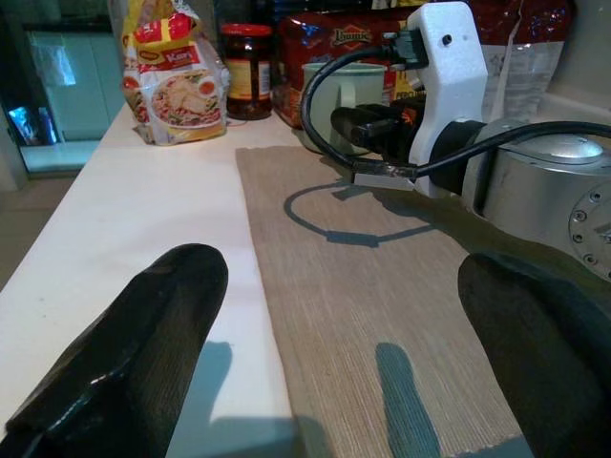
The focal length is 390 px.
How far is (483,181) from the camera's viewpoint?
0.720ft

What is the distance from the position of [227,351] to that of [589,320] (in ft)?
0.476

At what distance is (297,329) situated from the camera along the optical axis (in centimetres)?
18.7

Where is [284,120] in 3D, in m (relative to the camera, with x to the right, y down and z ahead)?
(-0.031, -0.138, 0.491)

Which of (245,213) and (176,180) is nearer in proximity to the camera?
(245,213)

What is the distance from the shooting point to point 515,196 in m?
0.202

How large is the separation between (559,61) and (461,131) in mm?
391

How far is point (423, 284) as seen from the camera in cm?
21.7

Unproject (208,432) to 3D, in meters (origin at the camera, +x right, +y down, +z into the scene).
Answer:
(-0.038, 0.076, 0.144)

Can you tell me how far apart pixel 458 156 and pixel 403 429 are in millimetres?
136

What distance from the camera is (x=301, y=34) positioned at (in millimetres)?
422

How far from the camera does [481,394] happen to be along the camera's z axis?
15.9 cm

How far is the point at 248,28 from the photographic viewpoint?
0.453m

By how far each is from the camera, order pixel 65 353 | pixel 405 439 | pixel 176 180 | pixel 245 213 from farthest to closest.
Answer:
pixel 176 180 > pixel 245 213 > pixel 405 439 > pixel 65 353

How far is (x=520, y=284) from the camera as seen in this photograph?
7.7 cm

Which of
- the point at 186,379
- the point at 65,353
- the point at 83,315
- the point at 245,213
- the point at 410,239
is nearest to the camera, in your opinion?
the point at 65,353

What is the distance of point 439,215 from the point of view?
0.944ft

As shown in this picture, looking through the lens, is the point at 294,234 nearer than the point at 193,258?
No

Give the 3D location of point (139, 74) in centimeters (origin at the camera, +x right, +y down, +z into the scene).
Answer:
(-16.5, -15.1, 37.4)

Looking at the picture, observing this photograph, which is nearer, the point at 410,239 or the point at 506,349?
the point at 506,349

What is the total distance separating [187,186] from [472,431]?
10.60 inches

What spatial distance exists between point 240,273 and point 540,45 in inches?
18.75

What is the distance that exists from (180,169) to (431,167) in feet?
0.788
